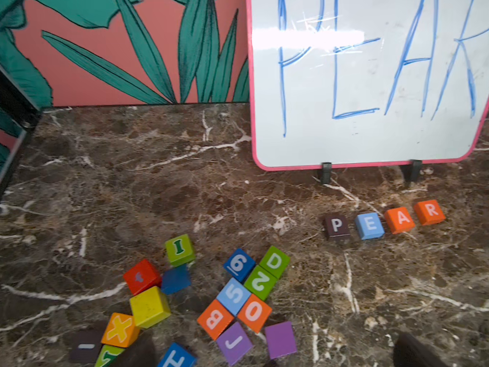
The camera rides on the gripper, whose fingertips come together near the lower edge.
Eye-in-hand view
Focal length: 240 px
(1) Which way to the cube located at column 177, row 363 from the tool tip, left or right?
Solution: In the photo, the cube located at column 177, row 363 is found to the left of the gripper.
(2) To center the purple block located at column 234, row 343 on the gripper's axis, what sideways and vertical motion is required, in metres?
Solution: The alignment correction needed for the purple block located at column 234, row 343 in gripper coordinates is 0.042m to the left and 0.153m down.
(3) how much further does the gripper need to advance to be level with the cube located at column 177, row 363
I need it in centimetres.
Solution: The gripper's remaining advance to be level with the cube located at column 177, row 363 is 9.6cm.
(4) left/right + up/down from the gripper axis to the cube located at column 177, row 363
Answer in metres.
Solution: Aligning the claw with the cube located at column 177, row 363 in the gripper frame takes 0.100m to the left and 0.160m down.
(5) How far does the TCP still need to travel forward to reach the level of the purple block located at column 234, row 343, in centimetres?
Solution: Only counting the approach direction, the purple block located at column 234, row 343 is forward of the fingertip plane by 11.1cm.
